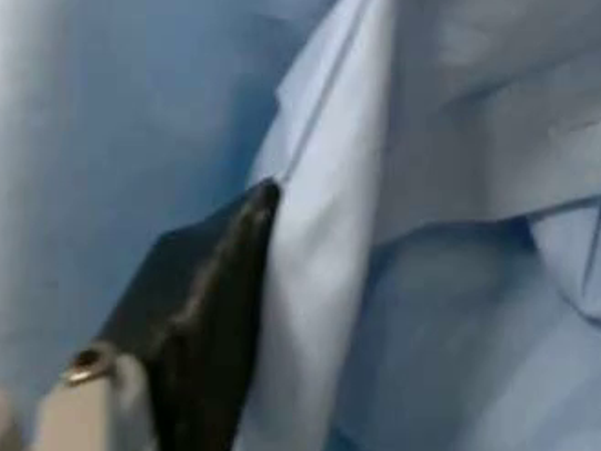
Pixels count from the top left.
The spot at (537, 174) further away than the spot at (174, 377)? Reply YES or NO.
YES
What's the distance from my viewpoint to the spot at (483, 168)? Reply in plain English.
The spot at (483, 168) sits 6.4 in from the camera.
What distance separates the spot at (530, 101) from the camera? Reply in plain English.
The distance from the camera to the spot at (530, 101) is 6.2 in.
dist the spot at (530, 101) to the spot at (495, 167)? Reply in plain English.
The Euclidean distance from the spot at (530, 101) to the spot at (495, 167) measures 0.7 in.
Please tell me the depth of the spot at (495, 167) as seen from the camera. Reply in plain English.
Along the camera's viewing axis, the spot at (495, 167) is 6.4 in out.
Work out how far the spot at (483, 168) is from the spot at (174, 377). Reply in plain English.
From the spot at (483, 168) to the spot at (174, 377) it is 3.9 in.
